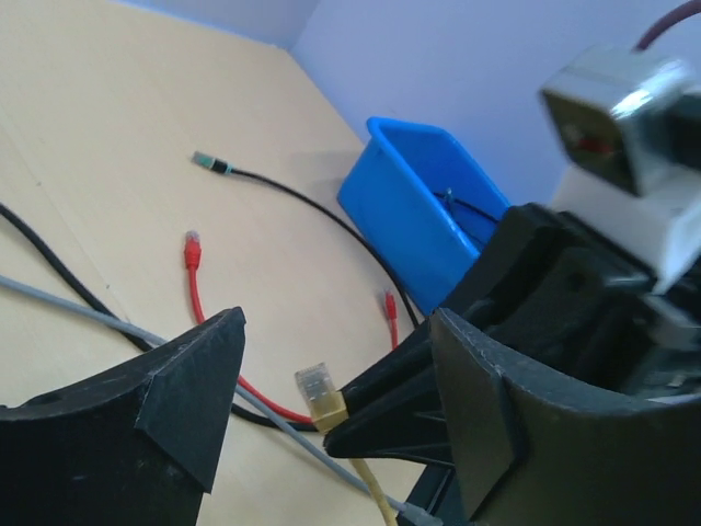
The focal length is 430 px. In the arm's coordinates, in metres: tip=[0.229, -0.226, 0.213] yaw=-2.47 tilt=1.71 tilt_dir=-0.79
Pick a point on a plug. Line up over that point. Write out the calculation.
Plug: pixel (315, 392)
Where the gripper would land: (139, 501)
Offset right in the picture ≈ 0.013 m
Offset up in the picture ≈ -0.010 m (measured parallel to the ground, though from here the point appears above the landing spot)
Picture right, in the arm's axes = (cos(yaw), sin(yaw)) = (cos(-2.47), sin(-2.47)) = (-0.783, -0.622)
Picture up, in the arm's axes = (-sin(yaw), cos(yaw)) = (0.622, -0.783)
Move = offset right × picture right + offset up × picture up = 0.013 × (-0.783, -0.622) + (-0.010) × (0.622, -0.783) = (-0.016, 0.000) m
New position = tip + move = (0.229, -0.226) + (-0.016, 0.000) = (0.213, -0.226) m
Length of the move = √((-0.016)² + 0.000²) = 0.016 m
Lined up to begin with (within 0.02 m)? 0.016 < 0.02, so yes
